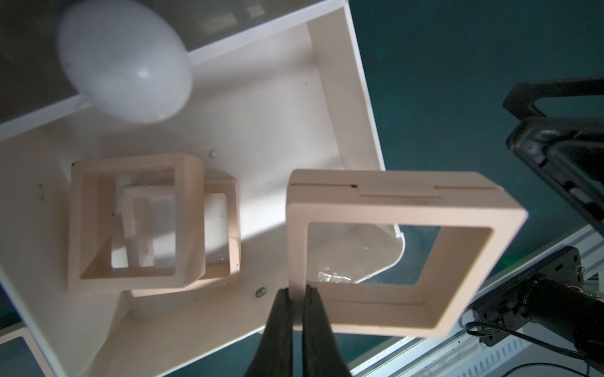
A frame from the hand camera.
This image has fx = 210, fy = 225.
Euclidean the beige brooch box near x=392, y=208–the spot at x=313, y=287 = 1.9 inches
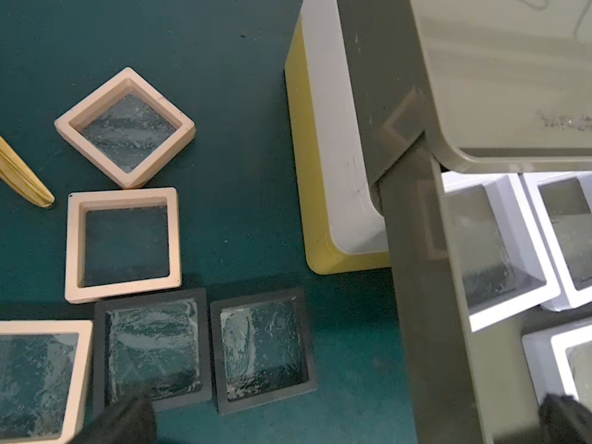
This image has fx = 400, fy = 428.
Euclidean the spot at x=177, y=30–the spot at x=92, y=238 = 7.4 inches
